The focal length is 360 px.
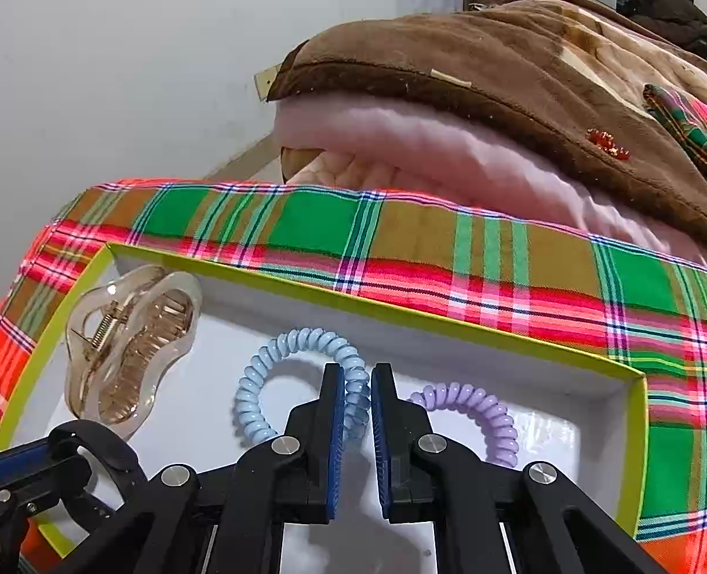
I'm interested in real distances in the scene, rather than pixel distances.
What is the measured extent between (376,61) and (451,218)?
8.67 inches

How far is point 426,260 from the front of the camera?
6.96 inches

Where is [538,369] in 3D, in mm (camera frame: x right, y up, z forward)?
(70, -31, 120)

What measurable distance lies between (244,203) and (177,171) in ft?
2.72

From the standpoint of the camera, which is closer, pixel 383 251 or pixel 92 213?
pixel 383 251

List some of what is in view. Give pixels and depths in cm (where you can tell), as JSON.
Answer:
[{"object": "blue coil tie", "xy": [294, 346]}, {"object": "bed", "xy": [531, 89], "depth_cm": 29.6}, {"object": "tray", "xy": [637, 453], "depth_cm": 8.5}]

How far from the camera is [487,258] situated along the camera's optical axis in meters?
0.17

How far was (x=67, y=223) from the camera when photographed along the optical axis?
24.8cm

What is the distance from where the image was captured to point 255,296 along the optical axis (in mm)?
156

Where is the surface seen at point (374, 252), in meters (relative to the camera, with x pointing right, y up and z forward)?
(0.011, 0.018, 0.184)

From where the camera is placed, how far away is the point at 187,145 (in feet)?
2.83

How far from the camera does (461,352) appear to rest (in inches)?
5.13

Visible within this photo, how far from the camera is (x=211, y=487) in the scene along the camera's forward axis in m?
0.07

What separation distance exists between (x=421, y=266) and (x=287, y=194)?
9.8 centimetres

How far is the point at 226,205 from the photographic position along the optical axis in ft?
0.73

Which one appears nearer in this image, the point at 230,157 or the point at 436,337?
the point at 436,337

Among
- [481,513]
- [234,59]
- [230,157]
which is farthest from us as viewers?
[230,157]

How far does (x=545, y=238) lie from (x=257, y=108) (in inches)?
41.30
